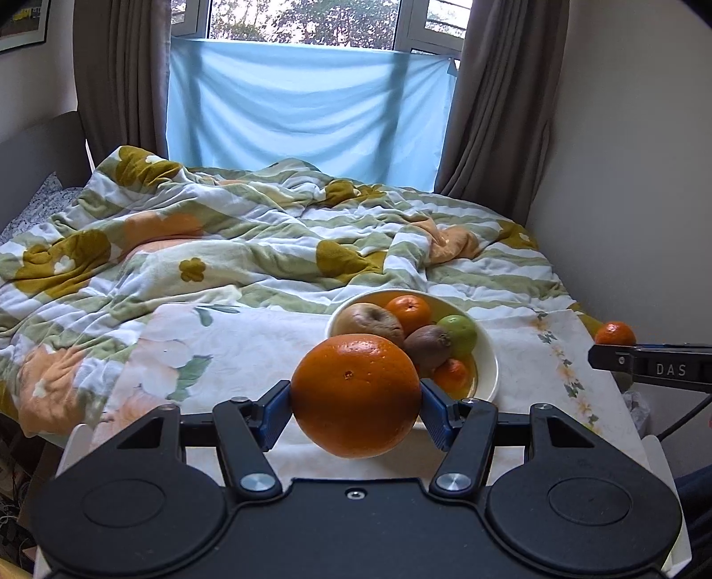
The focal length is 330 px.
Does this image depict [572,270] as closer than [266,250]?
No

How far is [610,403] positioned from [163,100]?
1.656 meters

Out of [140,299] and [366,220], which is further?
[366,220]

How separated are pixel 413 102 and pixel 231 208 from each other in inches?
37.91

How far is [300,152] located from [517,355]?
4.336ft

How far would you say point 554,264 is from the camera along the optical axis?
3.698ft

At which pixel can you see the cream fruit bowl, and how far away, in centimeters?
[489,356], 35.5 centimeters

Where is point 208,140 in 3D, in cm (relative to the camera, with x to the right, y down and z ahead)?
(-68.5, -79.2, 128.2)

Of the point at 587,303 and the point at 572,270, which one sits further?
the point at 572,270

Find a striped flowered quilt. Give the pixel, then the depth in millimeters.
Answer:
[267, 232], 836 millimeters

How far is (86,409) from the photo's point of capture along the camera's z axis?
0.440 m

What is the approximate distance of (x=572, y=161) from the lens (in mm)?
963

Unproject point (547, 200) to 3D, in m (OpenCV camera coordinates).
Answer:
(0.791, -0.460, 1.154)

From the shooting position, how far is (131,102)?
36.41 inches

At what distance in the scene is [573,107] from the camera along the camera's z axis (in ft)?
2.932

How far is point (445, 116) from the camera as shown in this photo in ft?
4.231

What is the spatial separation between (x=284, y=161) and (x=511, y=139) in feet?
3.192

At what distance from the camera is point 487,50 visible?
2.973 feet

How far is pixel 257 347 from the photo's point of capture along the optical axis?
35.8cm
